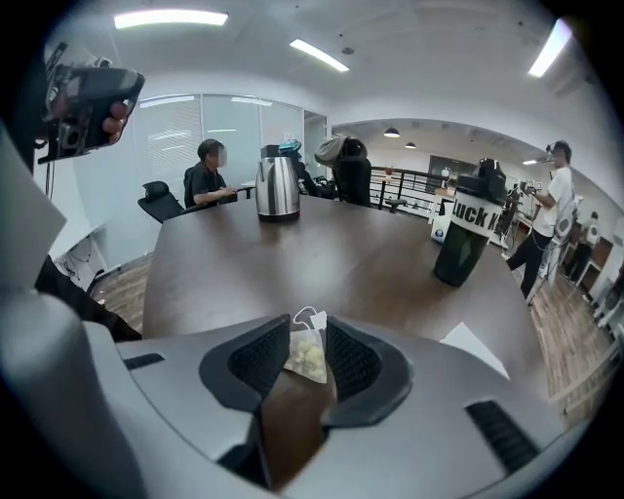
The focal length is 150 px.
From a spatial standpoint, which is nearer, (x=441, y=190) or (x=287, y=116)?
(x=441, y=190)

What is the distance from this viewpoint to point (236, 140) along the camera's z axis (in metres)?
2.170

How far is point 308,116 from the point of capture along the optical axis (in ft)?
9.760

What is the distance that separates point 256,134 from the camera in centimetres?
237.1

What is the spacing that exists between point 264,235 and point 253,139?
9.744 feet

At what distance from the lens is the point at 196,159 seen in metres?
1.855

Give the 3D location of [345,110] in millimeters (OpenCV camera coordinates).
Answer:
(946, -3523, 2972)

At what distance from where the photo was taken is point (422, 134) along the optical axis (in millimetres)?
3601

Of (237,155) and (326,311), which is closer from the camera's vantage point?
(326,311)

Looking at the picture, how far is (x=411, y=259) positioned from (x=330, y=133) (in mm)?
4517

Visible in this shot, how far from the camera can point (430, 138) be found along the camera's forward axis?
138.43 inches

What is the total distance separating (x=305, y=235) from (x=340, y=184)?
1.059 m

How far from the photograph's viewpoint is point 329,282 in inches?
9.29

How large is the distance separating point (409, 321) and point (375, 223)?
37.3 centimetres

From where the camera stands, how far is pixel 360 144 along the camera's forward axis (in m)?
0.943

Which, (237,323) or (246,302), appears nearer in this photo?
(237,323)

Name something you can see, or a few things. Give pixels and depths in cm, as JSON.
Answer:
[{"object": "small pyramid tea bag", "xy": [305, 356], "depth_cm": 11.9}]

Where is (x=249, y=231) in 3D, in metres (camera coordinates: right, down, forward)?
(-0.179, -0.042, 0.418)
